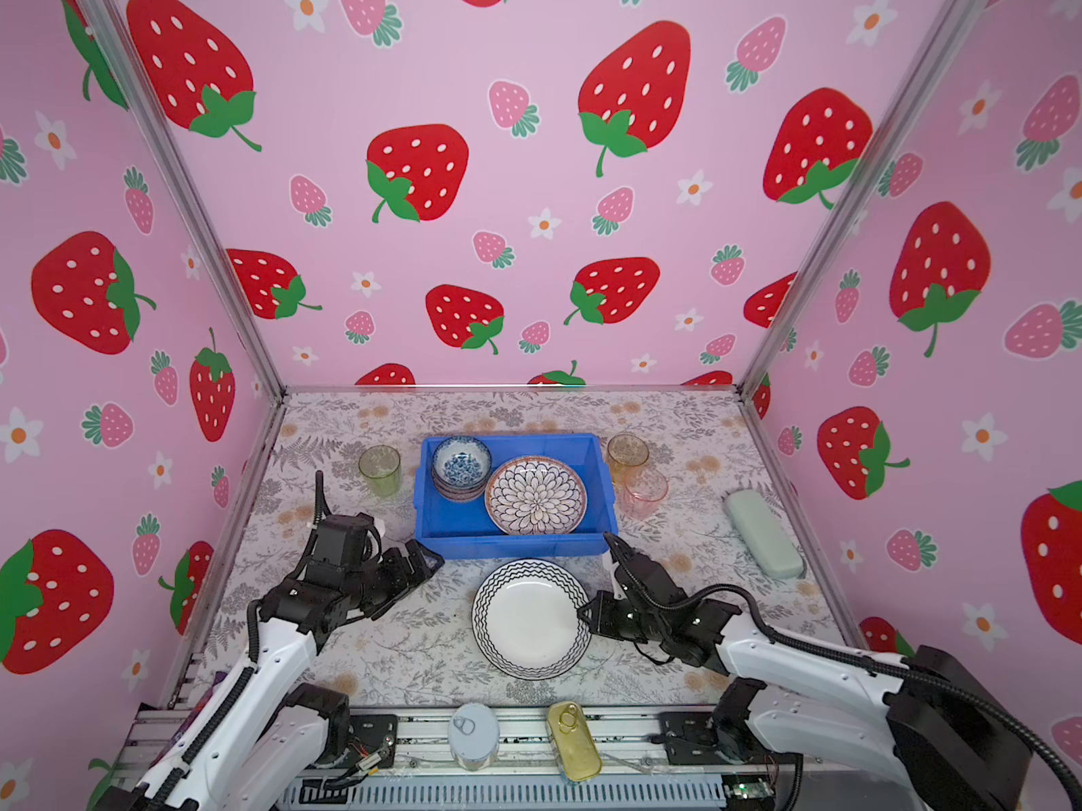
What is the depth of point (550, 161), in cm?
87.5
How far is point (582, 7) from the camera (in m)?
0.713
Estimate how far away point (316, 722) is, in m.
0.629
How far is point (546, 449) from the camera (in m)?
1.043
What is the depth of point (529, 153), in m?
0.859
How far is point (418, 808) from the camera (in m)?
0.707
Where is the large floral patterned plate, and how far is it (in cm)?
(528, 496), 102.7 cm
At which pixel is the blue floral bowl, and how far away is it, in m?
(461, 461), 1.008 m
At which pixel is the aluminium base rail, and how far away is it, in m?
(391, 762), 0.731 m
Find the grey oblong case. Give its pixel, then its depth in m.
(749, 511), 0.982 m
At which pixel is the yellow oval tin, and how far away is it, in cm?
(582, 762), 69.6 cm
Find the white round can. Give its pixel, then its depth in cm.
(474, 729), 71.7 cm
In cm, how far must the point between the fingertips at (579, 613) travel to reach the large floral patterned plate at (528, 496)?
26.0
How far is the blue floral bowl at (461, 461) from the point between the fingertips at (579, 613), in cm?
36.4
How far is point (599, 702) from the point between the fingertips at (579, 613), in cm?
13.8
